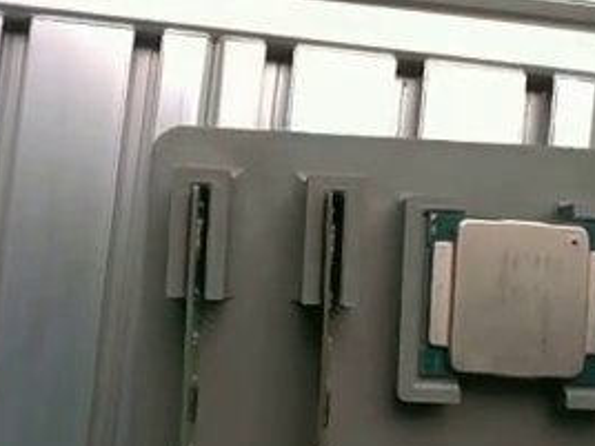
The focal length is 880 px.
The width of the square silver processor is 4 cm.
